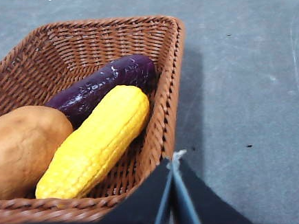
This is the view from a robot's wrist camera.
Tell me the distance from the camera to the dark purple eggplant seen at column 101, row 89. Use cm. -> 31.6
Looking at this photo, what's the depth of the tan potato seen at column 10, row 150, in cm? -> 23.2
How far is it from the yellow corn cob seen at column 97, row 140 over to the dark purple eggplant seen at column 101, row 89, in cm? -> 8.4
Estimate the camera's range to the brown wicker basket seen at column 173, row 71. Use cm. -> 29.7
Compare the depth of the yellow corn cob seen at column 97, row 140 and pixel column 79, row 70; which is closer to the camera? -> yellow corn cob seen at column 97, row 140
